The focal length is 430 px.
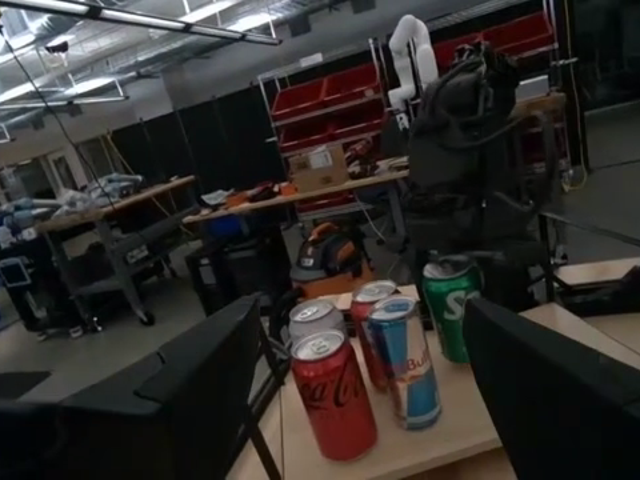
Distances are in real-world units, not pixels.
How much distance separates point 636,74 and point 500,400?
20.507 ft

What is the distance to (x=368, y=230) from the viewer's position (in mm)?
3520

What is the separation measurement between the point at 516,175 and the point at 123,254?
3.60 m

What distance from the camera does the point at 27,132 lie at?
195.94 inches

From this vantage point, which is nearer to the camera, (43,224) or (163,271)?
(43,224)

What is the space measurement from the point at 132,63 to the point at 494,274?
545.8 cm

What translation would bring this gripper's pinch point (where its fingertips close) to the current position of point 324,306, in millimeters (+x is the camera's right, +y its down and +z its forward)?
(-6, 58, 399)

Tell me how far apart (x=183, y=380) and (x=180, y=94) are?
5595 mm

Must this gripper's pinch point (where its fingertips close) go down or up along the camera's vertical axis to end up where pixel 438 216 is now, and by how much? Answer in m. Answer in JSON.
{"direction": "up", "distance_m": 0.044}

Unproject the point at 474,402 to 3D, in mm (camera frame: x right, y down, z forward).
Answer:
(167, 176, 463)

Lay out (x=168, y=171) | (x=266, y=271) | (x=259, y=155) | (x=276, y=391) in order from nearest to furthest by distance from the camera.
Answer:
1. (x=276, y=391)
2. (x=266, y=271)
3. (x=259, y=155)
4. (x=168, y=171)

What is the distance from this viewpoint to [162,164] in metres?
4.84

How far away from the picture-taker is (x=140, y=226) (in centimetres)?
383.3

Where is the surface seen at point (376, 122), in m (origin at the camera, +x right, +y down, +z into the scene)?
(0.490, -1.017, 3.726)

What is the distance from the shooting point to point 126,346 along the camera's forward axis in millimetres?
3262

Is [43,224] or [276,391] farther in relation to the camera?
[43,224]

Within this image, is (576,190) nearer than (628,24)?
Yes

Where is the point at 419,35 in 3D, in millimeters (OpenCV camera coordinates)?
(520, -1070, 2249)

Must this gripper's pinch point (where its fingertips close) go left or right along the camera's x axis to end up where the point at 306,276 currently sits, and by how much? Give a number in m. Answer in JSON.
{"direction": "left", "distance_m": 0.087}

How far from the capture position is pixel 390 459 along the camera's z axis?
0.42 m

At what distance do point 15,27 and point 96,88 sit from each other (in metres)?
1.03

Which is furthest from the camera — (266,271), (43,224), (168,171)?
(168,171)

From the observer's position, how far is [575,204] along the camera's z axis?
3.37 metres

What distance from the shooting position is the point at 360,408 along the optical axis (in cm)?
42.2

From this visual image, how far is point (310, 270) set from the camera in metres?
2.36

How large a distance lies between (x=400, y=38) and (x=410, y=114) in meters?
0.45

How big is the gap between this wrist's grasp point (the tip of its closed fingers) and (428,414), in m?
0.38
